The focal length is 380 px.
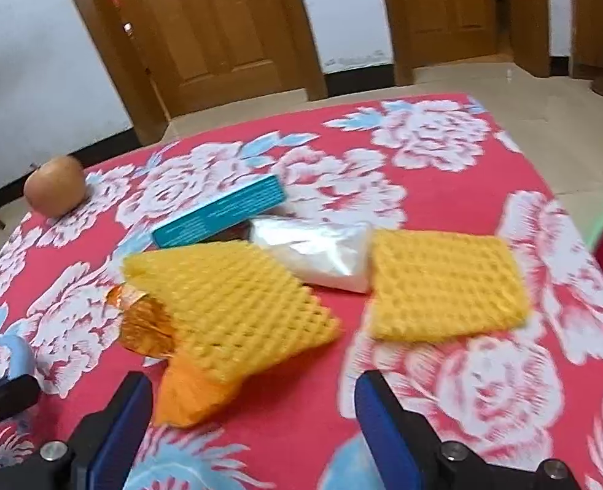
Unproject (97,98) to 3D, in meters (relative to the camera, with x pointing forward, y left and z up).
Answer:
(1.614, 1.004, 0.776)

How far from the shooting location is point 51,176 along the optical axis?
321 mm

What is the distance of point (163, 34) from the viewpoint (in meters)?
1.68

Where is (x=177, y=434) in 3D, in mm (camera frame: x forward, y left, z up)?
(160, 59, -92)

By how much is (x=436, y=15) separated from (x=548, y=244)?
82.97 inches

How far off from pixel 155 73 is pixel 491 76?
6.016ft

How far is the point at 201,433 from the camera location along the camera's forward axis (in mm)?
160

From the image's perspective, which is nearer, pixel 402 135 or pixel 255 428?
pixel 255 428

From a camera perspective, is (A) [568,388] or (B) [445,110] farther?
(B) [445,110]

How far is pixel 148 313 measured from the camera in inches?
6.40

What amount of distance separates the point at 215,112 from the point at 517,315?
1.98m

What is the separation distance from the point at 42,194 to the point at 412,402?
380 mm

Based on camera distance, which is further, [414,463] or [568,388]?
[568,388]

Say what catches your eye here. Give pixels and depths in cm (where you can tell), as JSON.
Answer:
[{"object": "tabletop", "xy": [526, 173], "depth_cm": 25.6}, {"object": "yellow foam net", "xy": [239, 307]}]

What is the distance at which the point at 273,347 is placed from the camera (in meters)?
0.15

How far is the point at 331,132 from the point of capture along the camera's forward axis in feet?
1.14

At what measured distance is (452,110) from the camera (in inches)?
13.57

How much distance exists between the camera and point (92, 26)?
1.34 m
